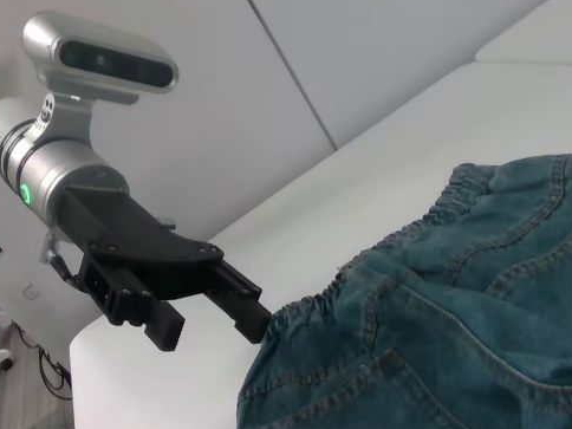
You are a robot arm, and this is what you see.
how far is it pixel (93,408) to the waist @ (391,262)
Roughly is fine. -> Measured in 3D, the distance from pixel (93,408) to the waist @ (391,262) is 31 cm.
How far away from the viewer does pixel (461,206) sit? Roughly is fine. -> The camera sees pixel (461,206) at a depth of 55 cm.
I need to know which is nearer the camera, the waist @ (391,262) or pixel (31,238). -> Of the waist @ (391,262) and pixel (31,238), the camera is closer to the waist @ (391,262).
How far is pixel (31,238) located from pixel (461,206)? Roughly is fine. -> Pixel (31,238) and pixel (461,206) sit about 49 cm from each other.
Can you tell if pixel (326,11) is closer to the camera than pixel (447,265)? -> no
